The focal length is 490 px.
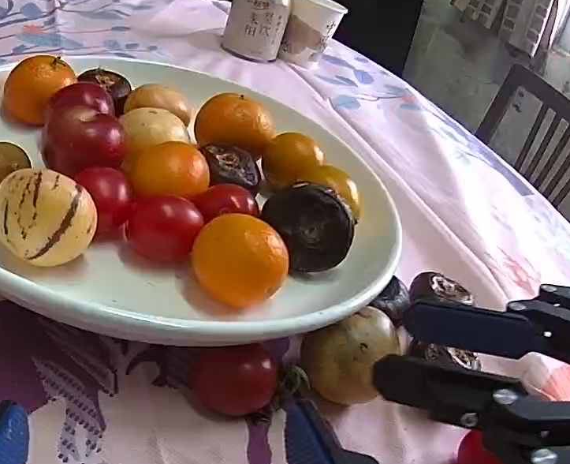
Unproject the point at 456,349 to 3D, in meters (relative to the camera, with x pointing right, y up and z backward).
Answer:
(0.081, -0.050, -0.208)

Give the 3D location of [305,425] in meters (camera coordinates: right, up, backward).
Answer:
(0.006, -0.045, -0.109)

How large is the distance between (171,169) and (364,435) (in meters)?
0.141

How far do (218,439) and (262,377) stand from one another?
0.027 meters

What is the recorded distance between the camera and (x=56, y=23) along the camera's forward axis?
43.1 centimetres

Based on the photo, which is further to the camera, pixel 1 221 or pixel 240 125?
pixel 240 125

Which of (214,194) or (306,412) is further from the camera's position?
(214,194)

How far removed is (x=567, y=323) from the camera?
172 millimetres

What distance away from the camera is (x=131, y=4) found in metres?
0.555

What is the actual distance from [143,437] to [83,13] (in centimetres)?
49.4

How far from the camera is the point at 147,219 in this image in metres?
0.184

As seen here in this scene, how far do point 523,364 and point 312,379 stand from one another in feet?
0.484

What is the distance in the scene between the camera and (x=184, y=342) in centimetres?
14.2

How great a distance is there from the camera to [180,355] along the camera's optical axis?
0.598ft

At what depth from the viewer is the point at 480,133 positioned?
99.5cm

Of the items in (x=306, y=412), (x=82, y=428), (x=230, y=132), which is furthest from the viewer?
(x=230, y=132)

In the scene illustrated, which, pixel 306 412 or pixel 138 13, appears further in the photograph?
pixel 138 13

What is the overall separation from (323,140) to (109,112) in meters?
0.139

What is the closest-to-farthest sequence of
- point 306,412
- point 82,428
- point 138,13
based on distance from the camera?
point 306,412 → point 82,428 → point 138,13

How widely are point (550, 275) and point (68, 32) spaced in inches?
19.63

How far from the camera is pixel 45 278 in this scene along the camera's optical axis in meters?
0.166

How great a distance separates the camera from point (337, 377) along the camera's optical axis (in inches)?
7.01

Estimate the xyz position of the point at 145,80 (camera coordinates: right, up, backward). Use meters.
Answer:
(-0.093, 0.108, -0.320)
